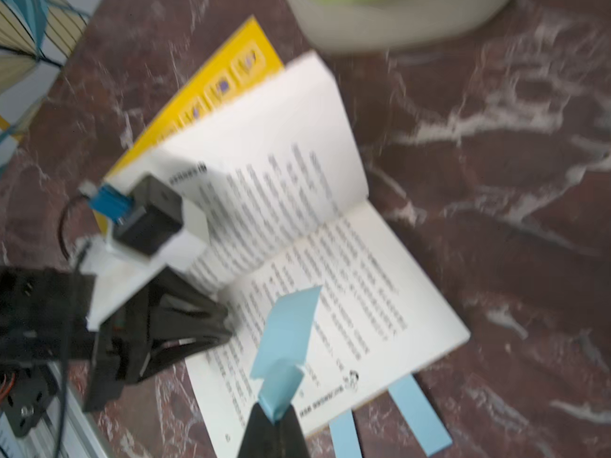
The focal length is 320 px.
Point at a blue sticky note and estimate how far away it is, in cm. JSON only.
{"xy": [349, 456], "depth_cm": 23.5}
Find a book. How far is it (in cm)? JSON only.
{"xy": [264, 163], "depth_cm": 19.7}
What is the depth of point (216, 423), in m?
0.27
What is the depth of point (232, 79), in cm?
23.6
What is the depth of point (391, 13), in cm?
24.3
